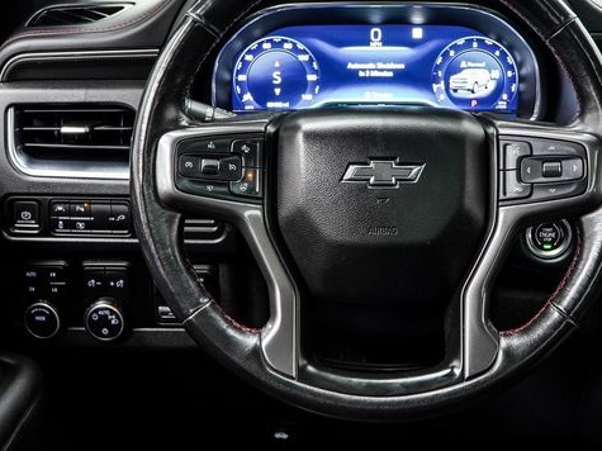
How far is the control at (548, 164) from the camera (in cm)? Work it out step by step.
Edges: (499, 168), (586, 168)
Real size ≈ 6.9 cm
Size in pixels = 586 - 499 = 87 px
Focal length ≈ 950 px
Depth = focal length × real size / size in pixels = 950 × 6.9 / 87 = 75.3 cm
